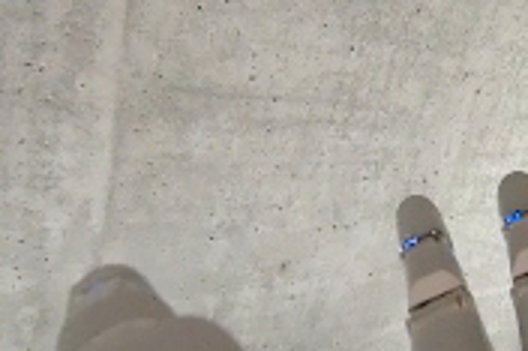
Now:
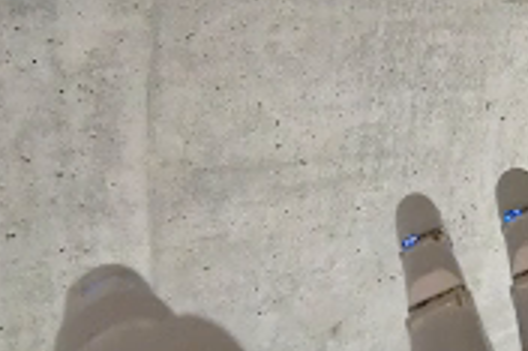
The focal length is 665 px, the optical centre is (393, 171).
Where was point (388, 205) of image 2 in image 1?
[353, 155]
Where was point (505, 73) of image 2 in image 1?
[486, 47]
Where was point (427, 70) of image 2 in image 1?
[410, 30]
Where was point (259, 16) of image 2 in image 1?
out of view
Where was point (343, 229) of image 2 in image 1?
[305, 171]
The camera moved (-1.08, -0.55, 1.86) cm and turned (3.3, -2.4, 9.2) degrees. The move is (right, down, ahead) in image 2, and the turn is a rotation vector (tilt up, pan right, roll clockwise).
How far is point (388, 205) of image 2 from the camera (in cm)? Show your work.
Same point in image 1: (353, 155)
Lens distortion: small
Corrected for the turn = (353, 155) rotated by (-3.3, 2.4, -9.2) degrees = (382, 198)
Parallax in y = 198 - 205 = -7 px, too small to triangulate
Depth by eye ≈ 121.0 cm
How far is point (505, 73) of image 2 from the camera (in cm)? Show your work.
Same point in image 1: (486, 47)
Lens distortion: small, but non-square pixels can throw off triangulation
Depth by eye ≈ 129.4 cm
